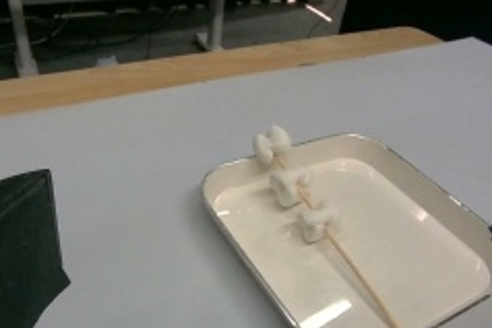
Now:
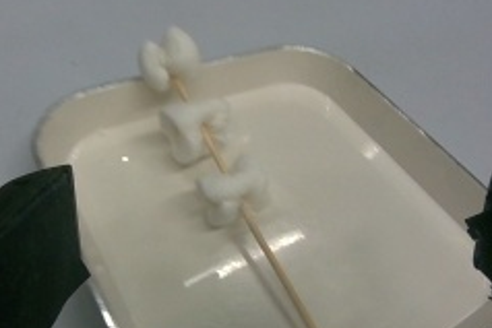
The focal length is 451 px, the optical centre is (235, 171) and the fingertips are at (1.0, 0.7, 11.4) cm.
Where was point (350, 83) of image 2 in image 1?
[385, 156]
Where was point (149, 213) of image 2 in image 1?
[270, 236]
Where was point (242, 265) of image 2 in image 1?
[328, 263]
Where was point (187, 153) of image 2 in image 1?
[289, 199]
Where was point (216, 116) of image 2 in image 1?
[304, 177]
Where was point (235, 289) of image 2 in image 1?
[326, 276]
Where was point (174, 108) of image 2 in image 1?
[279, 172]
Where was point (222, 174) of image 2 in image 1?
[312, 210]
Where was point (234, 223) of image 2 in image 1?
[322, 240]
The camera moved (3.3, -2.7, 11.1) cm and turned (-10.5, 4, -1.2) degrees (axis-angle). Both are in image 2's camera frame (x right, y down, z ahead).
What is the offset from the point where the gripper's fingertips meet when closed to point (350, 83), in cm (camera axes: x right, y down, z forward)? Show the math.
In image 1: (385, 156)
Lens distortion: small
Without the rotation = (385, 156) rotated by (10.5, -4, 1.2) degrees = (355, 76)
Disparity in y = 76 - 83 = -7 px, too small to triangulate
Estimated depth: about 22.0 cm
Right of the camera = (x - centre x) * depth / focal length = (350 - 235) * 22.0 / 451 = 5.6 cm
Down from the camera = (y - centre y) * depth / focal length = (83 - 171) * 22.0 / 451 = -4.3 cm
Offset = (right, down, depth) - fingertips = (5.6, -4.3, 22.0) - (1.0, 0.7, 11.4) = (4.6, -5.0, 10.6) cm
Between the fingers? no
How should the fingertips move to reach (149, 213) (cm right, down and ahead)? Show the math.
In image 1: (270, 236)
Lens distortion: small
Without the rotation = (270, 236) rotated by (10.5, -4, 1.2) degrees = (238, 153)
Disparity in x = 238 - 149 = 89 px
Pixels from centre = 238 - 235 = 3 px
Depth = (focal length * move right - pixels from centre * move ahead) / disparity = (451 * 3.3 - 3 * 11.1) / 89 = (1488.3 - 33.3) / 89 = 1455 / 89 = 16.3 cm
Right of the camera = (x - centre x) * depth / focal length = (149 - 235) * 16.3 / 451 = -3.1 cm
Down from the camera = (y - centre y) * depth / focal length = (213 - 171) * 16.3 / 451 = 1.5 cm
Offset = (right, down, depth) - fingertips = (-3.1, 1.5, 16.3) - (1.0, 0.7, 11.4) = (-4.1, 0.8, 4.9) cm
Between the fingers? no
